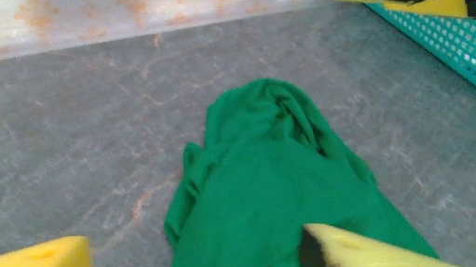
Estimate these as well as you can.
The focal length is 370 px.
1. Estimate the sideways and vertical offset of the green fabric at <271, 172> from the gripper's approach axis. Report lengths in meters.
right: 0.068 meters, then down: 0.119 meters
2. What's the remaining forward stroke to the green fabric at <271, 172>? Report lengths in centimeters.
roughly 19.8 centimeters
